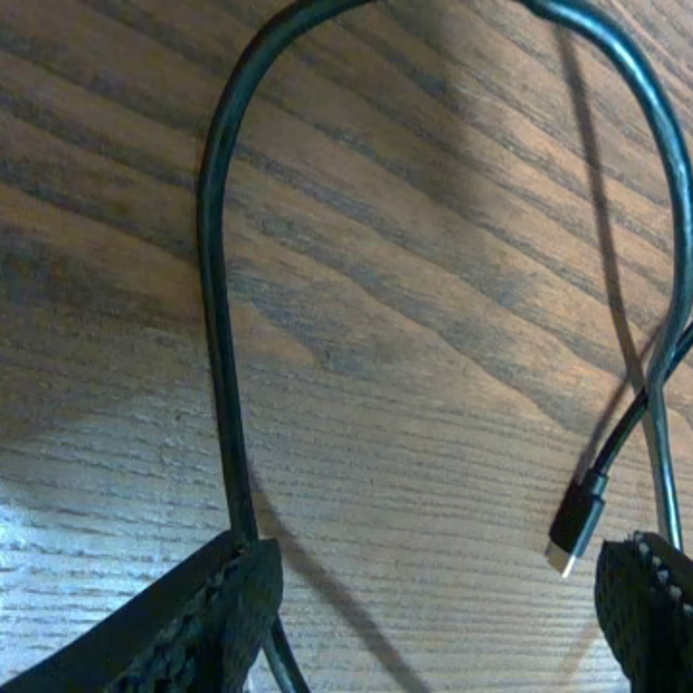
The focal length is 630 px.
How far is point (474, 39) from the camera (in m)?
0.14
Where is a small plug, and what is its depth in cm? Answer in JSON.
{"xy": [580, 511], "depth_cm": 18.8}
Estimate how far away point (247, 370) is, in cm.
13.1
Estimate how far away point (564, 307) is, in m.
0.17
